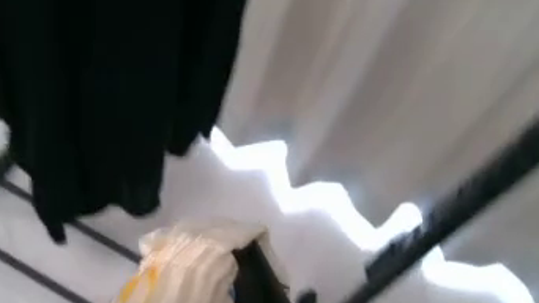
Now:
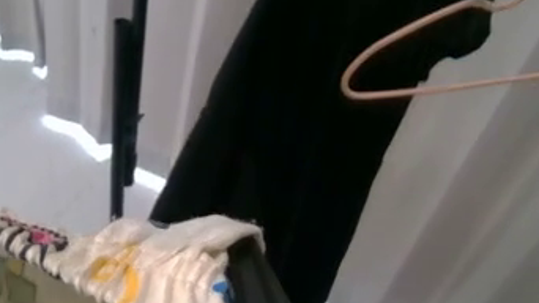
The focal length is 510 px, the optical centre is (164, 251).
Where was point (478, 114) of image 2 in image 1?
out of view
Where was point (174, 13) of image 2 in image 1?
out of view
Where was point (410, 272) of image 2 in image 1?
[279, 65]
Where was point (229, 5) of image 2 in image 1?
out of view
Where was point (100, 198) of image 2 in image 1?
out of view
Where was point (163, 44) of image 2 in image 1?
out of view
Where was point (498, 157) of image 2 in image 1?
out of view
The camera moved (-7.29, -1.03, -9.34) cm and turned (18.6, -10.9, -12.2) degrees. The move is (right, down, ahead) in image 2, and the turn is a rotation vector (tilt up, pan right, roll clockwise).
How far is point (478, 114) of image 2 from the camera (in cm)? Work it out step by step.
Match in image 1: out of view, so can't triangulate
Depth by eye ~ 83.0 cm
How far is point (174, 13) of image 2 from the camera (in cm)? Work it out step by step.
Match in image 1: out of view, so can't triangulate
Depth by eye ~ 123.2 cm
